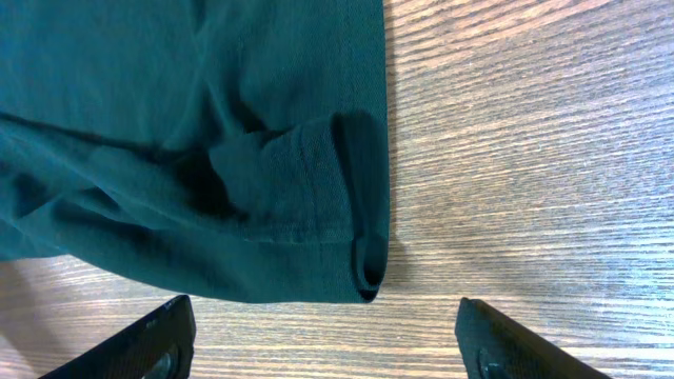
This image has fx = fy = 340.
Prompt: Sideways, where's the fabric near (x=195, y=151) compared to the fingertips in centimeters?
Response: Left by 7.3 centimetres.

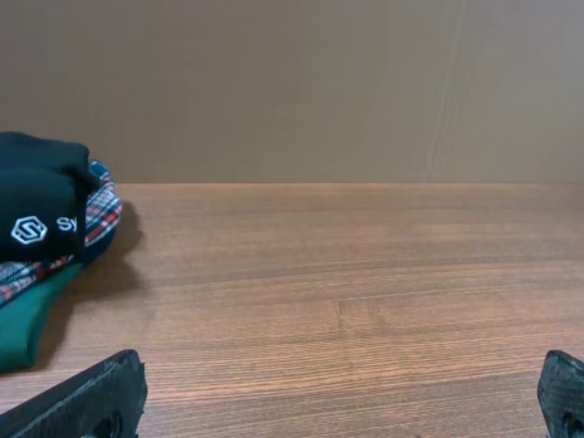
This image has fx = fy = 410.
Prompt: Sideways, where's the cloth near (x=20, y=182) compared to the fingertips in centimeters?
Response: Left by 27.4 centimetres.

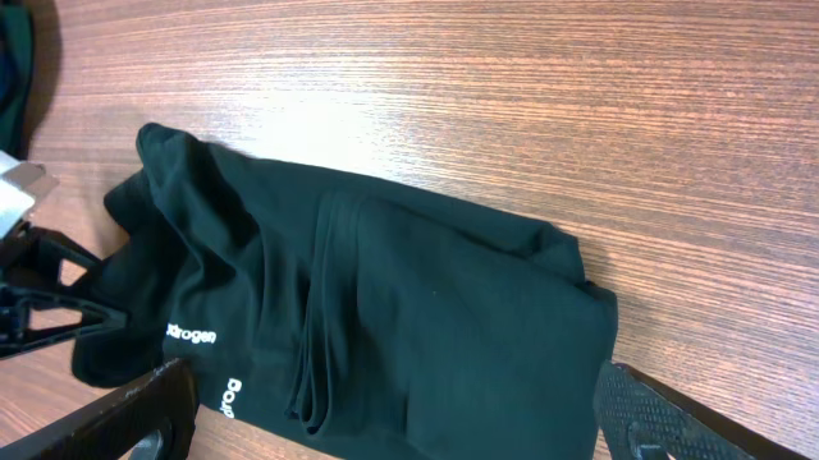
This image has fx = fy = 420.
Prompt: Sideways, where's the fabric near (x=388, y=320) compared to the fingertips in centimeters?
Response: Left by 1.0 centimetres.

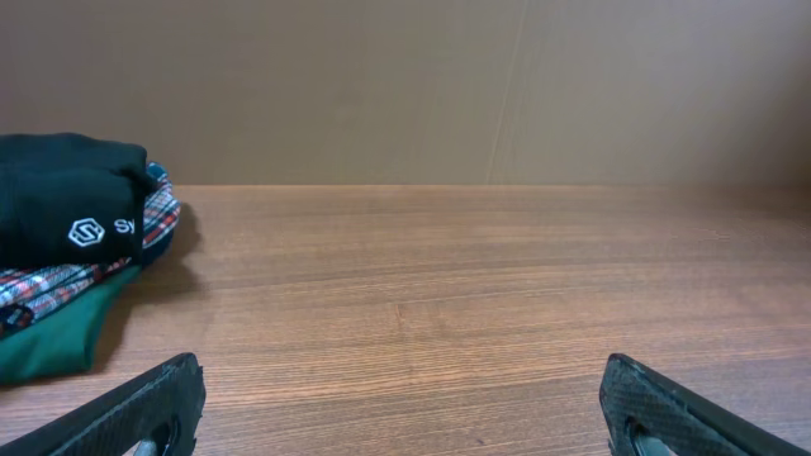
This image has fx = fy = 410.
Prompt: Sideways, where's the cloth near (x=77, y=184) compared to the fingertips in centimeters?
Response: Left by 27.4 centimetres.

